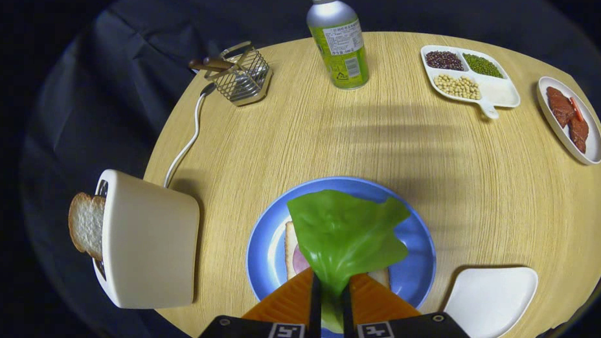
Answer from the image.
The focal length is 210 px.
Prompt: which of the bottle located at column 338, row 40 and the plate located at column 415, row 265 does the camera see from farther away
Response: bottle

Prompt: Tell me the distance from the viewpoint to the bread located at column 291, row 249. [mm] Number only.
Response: 214

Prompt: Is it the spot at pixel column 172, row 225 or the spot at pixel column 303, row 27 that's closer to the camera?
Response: spot at pixel column 172, row 225

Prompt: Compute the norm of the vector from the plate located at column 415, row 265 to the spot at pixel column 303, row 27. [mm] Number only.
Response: 641

